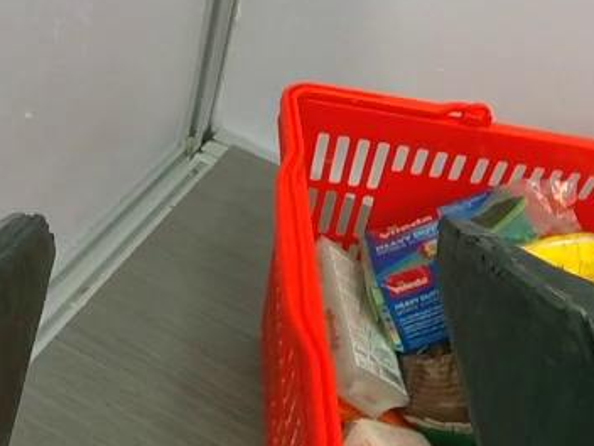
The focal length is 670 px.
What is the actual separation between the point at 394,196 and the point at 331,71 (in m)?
0.264

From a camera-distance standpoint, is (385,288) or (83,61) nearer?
(385,288)

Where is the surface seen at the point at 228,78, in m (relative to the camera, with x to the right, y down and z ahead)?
(-0.083, -0.175, 0.786)

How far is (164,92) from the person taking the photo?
0.695 meters

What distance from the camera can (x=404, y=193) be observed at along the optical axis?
1.697 ft

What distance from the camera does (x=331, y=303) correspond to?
0.450 m

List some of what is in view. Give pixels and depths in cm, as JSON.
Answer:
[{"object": "red basket", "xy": [297, 306], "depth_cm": 31.8}]

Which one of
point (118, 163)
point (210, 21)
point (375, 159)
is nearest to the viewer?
point (375, 159)

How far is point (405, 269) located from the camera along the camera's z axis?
451mm

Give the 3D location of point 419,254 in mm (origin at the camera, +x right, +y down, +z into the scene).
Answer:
(81, 20, 454)

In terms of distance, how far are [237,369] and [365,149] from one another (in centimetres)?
21.2

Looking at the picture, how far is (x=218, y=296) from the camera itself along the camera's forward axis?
61.7 centimetres

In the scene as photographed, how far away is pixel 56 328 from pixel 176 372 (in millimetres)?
107

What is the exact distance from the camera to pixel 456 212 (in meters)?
0.484

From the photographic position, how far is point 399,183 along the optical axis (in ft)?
1.675

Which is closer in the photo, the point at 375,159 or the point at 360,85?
the point at 375,159

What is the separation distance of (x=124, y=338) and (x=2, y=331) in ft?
1.491

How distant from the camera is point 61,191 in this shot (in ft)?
1.920
